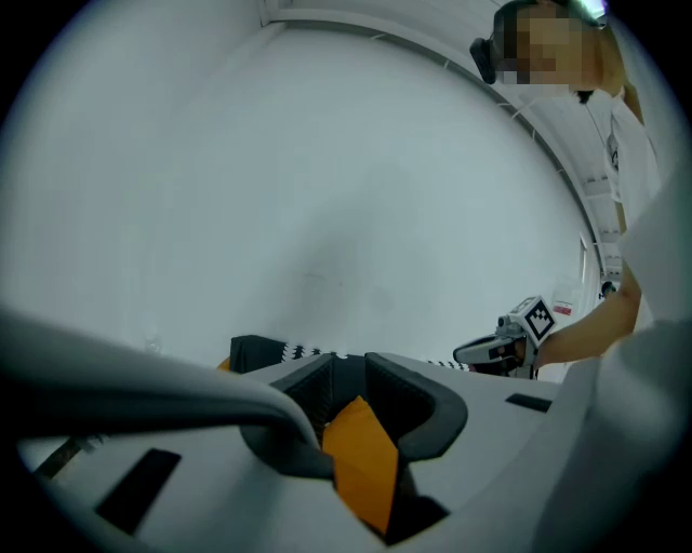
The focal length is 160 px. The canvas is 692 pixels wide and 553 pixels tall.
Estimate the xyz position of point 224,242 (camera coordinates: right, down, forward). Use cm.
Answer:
(-45.6, -12.4, 52.1)

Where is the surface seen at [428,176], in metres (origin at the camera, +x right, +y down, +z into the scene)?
(0.370, -0.450, 0.631)

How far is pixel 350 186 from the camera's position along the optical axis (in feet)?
1.923

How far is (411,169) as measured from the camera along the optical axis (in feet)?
2.025

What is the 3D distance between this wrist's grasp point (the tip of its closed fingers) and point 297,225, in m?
0.548

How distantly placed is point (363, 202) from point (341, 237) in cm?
16.4

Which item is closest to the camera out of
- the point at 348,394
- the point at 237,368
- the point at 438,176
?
the point at 237,368

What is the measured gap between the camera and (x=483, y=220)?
0.690 meters

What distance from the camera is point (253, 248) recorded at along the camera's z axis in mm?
546

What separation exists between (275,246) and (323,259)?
184mm

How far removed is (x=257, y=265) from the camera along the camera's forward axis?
554mm

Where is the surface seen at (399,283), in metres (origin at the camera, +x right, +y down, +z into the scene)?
(0.212, 0.032, 0.644)

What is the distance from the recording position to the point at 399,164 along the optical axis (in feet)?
1.996

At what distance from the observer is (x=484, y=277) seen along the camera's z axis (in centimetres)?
71.2

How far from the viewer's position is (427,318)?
2.218 ft

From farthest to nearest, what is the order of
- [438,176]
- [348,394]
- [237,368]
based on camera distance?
[438,176] > [348,394] > [237,368]

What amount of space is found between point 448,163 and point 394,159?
306 millimetres

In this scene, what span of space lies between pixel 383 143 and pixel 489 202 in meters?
0.656

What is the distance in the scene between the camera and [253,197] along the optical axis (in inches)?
20.83

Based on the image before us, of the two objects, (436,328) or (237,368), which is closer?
(237,368)

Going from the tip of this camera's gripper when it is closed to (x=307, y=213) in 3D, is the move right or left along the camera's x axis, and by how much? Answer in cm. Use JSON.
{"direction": "left", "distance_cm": 15.2}

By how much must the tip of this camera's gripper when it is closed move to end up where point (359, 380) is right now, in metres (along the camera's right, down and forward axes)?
(0.040, 0.347, 0.450)

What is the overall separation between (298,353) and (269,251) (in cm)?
38.9

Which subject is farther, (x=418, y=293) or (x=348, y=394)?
(x=418, y=293)

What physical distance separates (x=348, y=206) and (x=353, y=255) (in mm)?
186

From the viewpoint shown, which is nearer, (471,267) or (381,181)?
(381,181)

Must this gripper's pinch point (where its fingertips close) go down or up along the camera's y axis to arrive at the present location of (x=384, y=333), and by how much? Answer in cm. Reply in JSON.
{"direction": "down", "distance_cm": 18.6}
